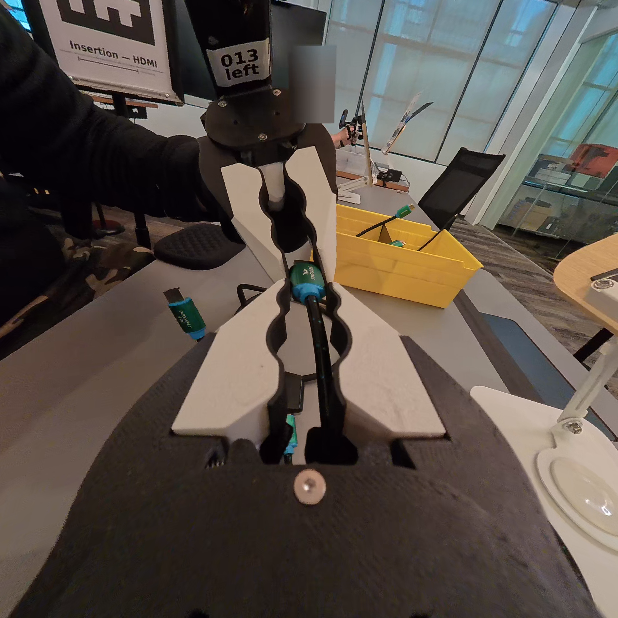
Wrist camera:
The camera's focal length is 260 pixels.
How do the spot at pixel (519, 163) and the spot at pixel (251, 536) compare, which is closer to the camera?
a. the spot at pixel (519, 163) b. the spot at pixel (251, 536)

b

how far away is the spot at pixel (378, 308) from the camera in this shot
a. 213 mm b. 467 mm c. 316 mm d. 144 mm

b

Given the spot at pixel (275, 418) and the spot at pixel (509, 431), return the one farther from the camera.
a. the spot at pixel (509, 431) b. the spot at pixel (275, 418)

a

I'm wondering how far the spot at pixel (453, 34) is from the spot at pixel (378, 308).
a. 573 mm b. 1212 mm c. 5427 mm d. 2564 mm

c

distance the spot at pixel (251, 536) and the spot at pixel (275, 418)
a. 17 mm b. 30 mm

b

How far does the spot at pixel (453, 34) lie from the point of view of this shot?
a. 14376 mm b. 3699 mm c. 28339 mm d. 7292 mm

b

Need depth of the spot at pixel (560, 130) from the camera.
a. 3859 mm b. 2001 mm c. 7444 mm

a

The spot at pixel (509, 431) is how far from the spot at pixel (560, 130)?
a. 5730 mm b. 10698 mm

a

